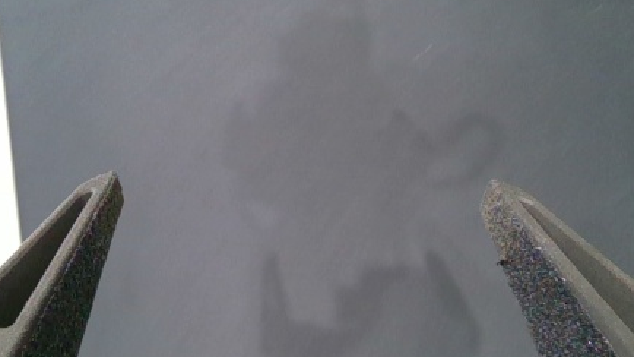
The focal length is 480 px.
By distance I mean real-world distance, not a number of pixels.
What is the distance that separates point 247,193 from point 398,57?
0.436 ft

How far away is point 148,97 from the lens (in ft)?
1.112

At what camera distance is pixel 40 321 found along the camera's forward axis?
72 millimetres

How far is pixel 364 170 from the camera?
31.2 centimetres

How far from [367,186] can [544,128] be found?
4.33 inches

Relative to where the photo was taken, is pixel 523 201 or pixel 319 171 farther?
pixel 319 171

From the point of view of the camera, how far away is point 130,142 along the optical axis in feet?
1.099

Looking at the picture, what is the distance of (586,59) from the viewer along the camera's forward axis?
30.7 centimetres

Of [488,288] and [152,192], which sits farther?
[152,192]

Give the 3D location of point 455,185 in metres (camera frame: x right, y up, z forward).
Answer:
(0.084, -0.004, 0.304)

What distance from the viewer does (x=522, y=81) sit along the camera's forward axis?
1.016ft

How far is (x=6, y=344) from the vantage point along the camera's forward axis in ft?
0.217

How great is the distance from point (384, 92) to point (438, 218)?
8.8cm

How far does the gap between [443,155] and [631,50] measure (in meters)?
0.123

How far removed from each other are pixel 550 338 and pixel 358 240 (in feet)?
0.681

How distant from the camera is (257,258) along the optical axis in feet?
1.022

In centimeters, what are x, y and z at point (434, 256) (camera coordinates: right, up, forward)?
(7.1, -4.8, 29.9)

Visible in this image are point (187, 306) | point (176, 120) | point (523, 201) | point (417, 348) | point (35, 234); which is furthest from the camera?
point (176, 120)

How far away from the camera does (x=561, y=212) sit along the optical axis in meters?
0.294

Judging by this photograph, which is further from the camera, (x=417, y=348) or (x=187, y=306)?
(x=187, y=306)

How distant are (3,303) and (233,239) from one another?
0.789 feet

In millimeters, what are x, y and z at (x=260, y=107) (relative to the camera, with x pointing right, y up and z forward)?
(-39, 49, 328)

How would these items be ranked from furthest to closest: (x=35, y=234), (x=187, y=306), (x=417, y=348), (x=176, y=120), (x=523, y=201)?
1. (x=176, y=120)
2. (x=187, y=306)
3. (x=417, y=348)
4. (x=523, y=201)
5. (x=35, y=234)
